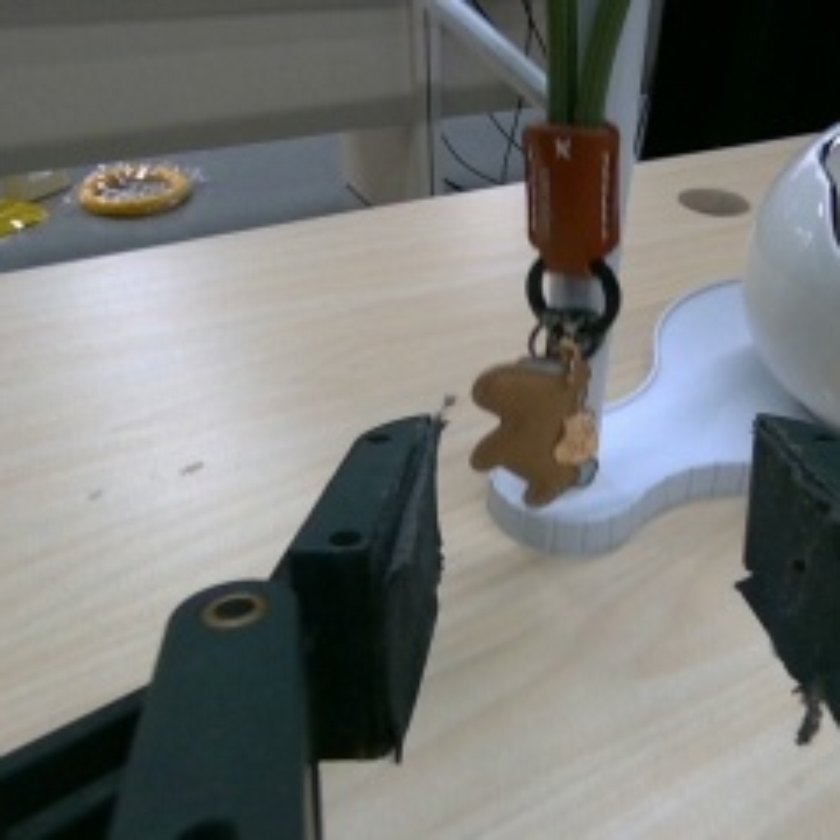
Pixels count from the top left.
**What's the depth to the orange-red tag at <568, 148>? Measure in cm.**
18.0

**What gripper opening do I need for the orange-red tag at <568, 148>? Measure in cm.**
2.2

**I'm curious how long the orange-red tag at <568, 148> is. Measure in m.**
0.037

